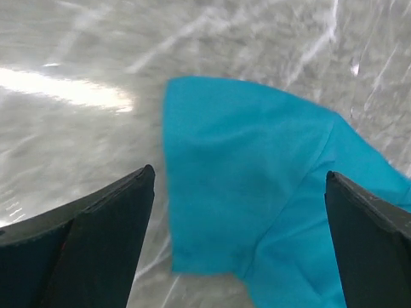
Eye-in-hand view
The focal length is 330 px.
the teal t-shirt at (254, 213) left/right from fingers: 0.7 cm to the right
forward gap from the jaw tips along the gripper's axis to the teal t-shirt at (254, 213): 3.7 cm
